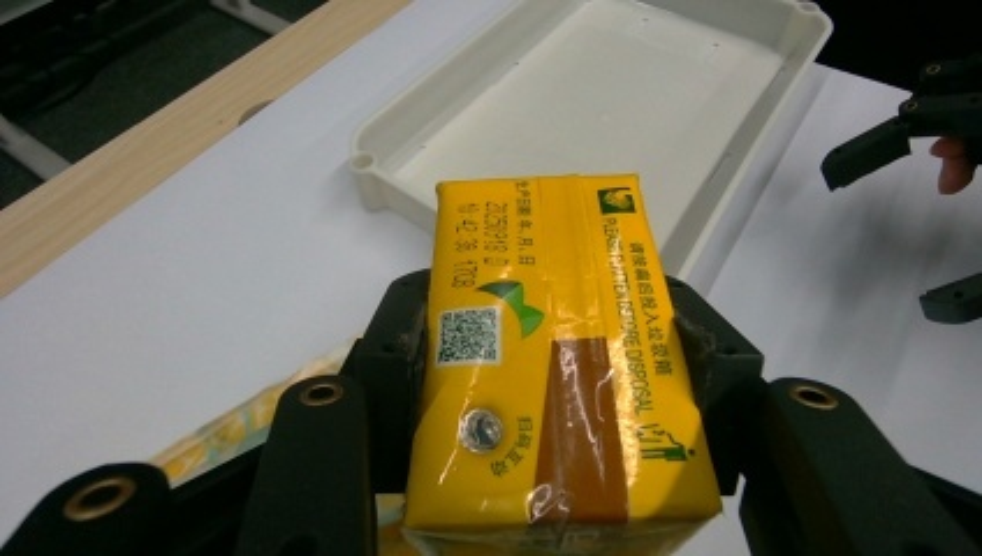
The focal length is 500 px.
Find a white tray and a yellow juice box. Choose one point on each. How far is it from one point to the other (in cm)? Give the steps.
White tray: pixel (594, 86), depth ~ 38.1 cm
Yellow juice box: pixel (561, 466), depth ~ 7.0 cm
Offset across the image ~ 18.5 cm
Depth offset = 38.1 - 7.0 = 31.1 cm
Distance = sqrt(offset across the image**2 + depth offset**2) = sqrt(18.5**2 + 31.1**2) = 36.2 cm
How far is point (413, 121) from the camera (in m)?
0.341
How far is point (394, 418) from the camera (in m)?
0.075
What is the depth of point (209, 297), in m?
0.284
